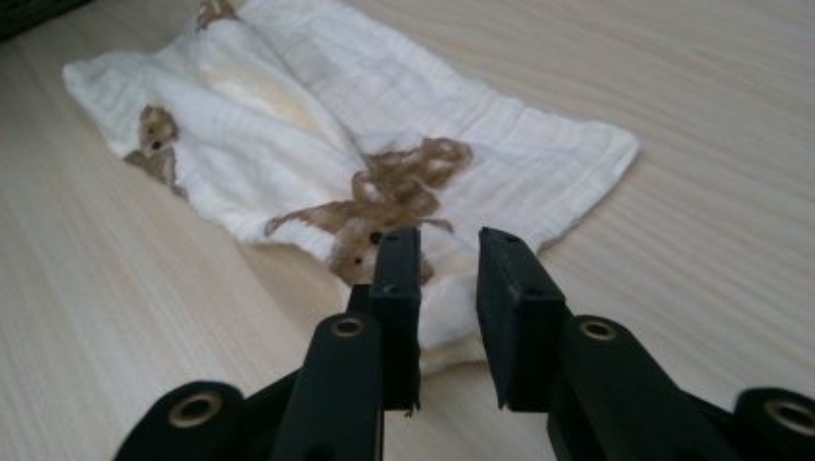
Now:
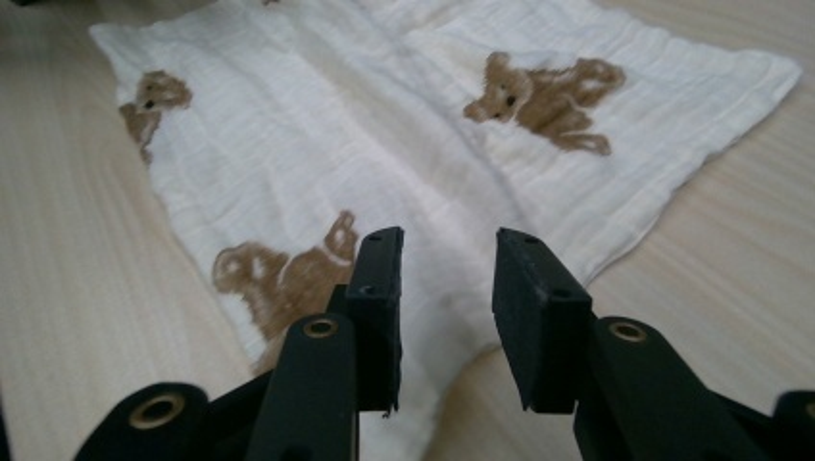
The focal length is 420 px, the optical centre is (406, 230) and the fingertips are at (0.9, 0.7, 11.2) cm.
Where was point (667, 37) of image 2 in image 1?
[521, 108]
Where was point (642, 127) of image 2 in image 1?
[488, 210]
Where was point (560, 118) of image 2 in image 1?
[407, 201]
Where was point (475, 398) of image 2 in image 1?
out of view
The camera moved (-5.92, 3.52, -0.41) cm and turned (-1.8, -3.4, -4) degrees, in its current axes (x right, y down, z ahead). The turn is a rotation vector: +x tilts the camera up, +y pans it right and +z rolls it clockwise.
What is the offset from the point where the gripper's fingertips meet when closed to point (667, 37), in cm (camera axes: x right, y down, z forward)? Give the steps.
Same point in image 1: (521, 108)
Lens distortion: small
With the camera's turn undone = (521, 108) rotated by (1.8, 3.4, 4) degrees = (559, 101)
Parallax in x = 559 - 667 = -108 px
Pixels from centre = 559 - 406 = 153 px
Depth = (focal length * move right - pixels from centre * move ahead) / parallax = (420 * (-5.92) - 153 * (-0.41)) / (-108) = (-2486.4 - (-62.73)) / (-108) = -2423.67 / (-108) = 22.4 cm
Right of the camera ~ 14.1 cm
Down from the camera ~ -10.5 cm
Offset = (right, down, depth) - fingertips = (14.1, -10.5, 22.4) - (0.9, 0.7, 11.2) = (13.2, -11.2, 11.2) cm
Between the fingers? no
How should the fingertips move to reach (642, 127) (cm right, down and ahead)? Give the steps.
Same point in image 1: (488, 210)
Lens distortion: small
With the camera's turn undone = (488, 210) rotated by (1.8, 3.4, 4) degrees = (516, 203)
Parallax in x = 516 - 642 = -126 px
Pixels from centre = 516 - 406 = 110 px
Depth = (focal length * move right - pixels from centre * move ahead) / parallax = (420 * (-5.92) - 110 * (-0.41)) / (-126) = (-2486.4 - (-45.1)) / (-126) = -2441.3 / (-126) = 19.4 cm
Right of the camera = (x - centre x) * depth / focal length = (642 - 406) * 19.4 / 420 = 10.9 cm
Down from the camera = (y - centre y) * depth / focal length = (127 - 230) * 19.4 / 420 = -4.8 cm
Offset = (right, down, depth) - fingertips = (10.9, -4.8, 19.4) - (0.9, 0.7, 11.2) = (10.0, -5.5, 8.2) cm
Between the fingers? no
